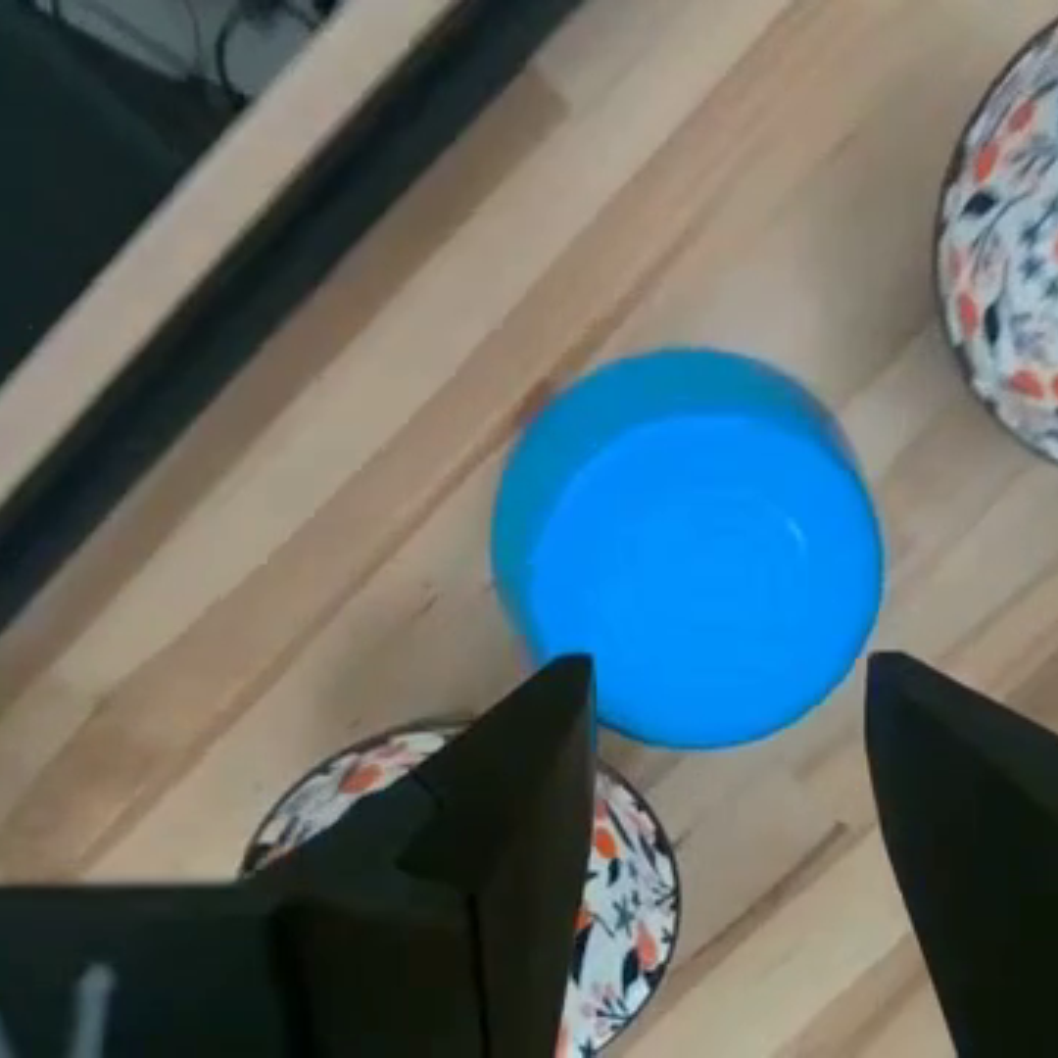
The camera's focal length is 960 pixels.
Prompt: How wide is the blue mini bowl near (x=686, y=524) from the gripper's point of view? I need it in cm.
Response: Roughly 9.6 cm.

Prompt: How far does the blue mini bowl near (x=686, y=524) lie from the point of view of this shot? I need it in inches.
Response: Roughly 9.5 in.

